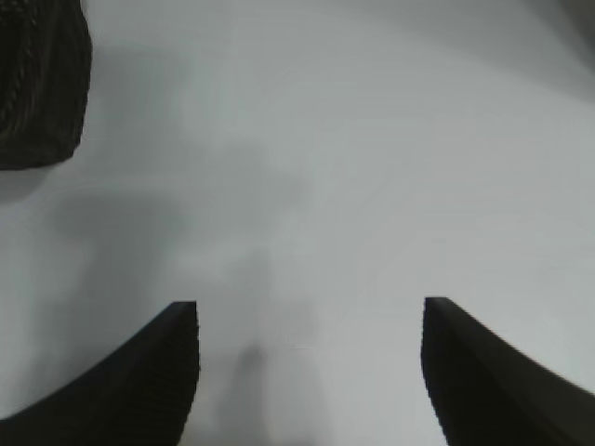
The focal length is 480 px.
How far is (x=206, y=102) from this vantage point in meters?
0.377

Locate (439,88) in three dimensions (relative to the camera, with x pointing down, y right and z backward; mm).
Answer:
(-98, 109, -377)

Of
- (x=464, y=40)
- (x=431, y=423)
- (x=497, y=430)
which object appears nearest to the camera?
(x=497, y=430)

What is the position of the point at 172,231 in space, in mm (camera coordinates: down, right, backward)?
(13, -90, -334)

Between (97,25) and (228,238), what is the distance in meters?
0.224

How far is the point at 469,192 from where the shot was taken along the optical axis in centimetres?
34.0

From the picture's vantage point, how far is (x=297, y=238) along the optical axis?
0.329m

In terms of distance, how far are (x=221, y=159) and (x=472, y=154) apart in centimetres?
18.6

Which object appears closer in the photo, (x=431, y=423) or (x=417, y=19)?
(x=431, y=423)

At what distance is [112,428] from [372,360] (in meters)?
0.239

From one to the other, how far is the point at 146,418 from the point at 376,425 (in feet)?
0.728

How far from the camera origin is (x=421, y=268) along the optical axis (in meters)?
0.318

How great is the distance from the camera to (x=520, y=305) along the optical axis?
30.7 cm

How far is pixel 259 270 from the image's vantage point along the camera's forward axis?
0.320 metres

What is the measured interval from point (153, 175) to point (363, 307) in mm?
179

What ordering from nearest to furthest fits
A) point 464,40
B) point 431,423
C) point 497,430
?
point 497,430, point 431,423, point 464,40

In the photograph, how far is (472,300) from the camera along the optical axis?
309 millimetres

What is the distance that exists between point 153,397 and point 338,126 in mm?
297

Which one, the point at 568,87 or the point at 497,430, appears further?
the point at 568,87

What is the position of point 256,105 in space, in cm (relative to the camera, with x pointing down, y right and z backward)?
(-8.5, -3.5, -37.6)

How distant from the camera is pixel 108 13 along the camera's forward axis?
0.407 metres

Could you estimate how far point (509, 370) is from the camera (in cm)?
8.2
